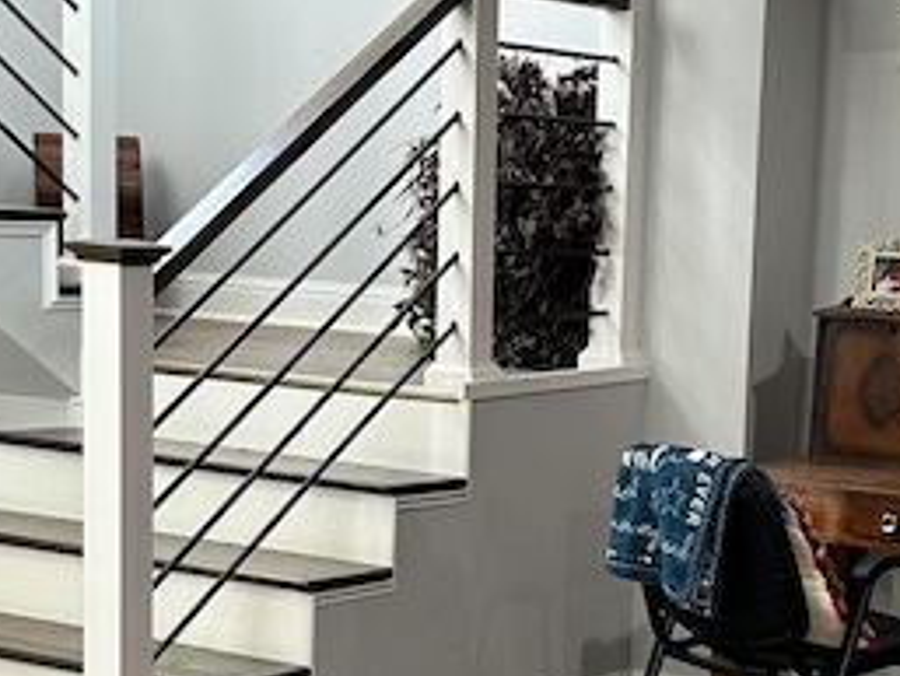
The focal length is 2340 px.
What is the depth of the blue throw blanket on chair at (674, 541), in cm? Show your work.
Opposite edges: (718, 452), (680, 615)
Actual size ≈ 33.3 cm
Apparent size = √((718 − 680)² + (615 − 452)²) = 167 px
Distance from the camera = focal length × actual size ÷ apparent size = 2340 × 33.3 ÷ 167 = 466.6 cm
